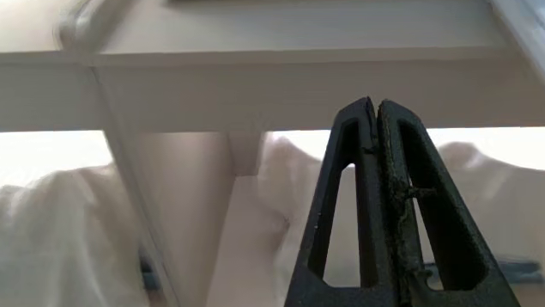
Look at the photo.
**Question:** What's the length of the vector from point [39, 295] to point [54, 219]?
1: 9cm
2: 13cm
**Answer:** 2

**Question:** Could you tell me how far apart point [317, 20] and point [304, 160] really are?
1: 7cm
2: 15cm
3: 29cm
**Answer:** 3

**Question:** How far from the camera would you say point [54, 219] is?
1: 87cm
2: 171cm
3: 335cm
**Answer:** 1

**Question:** Depth comparison between point [39, 295] and point [317, 20]: which is farther?
1: point [39, 295]
2: point [317, 20]
**Answer:** 1

**Question:** Would you say point [73, 256] sits under 40cm away from the camera?
1: No
2: Yes
**Answer:** 1

**Question:** Which has the larger depth value, point [262, 187] or point [241, 194]?
1: point [241, 194]
2: point [262, 187]
**Answer:** 1

**Question:** Give me the depth of point [304, 160].
1: 167cm
2: 346cm
3: 80cm
**Answer:** 3

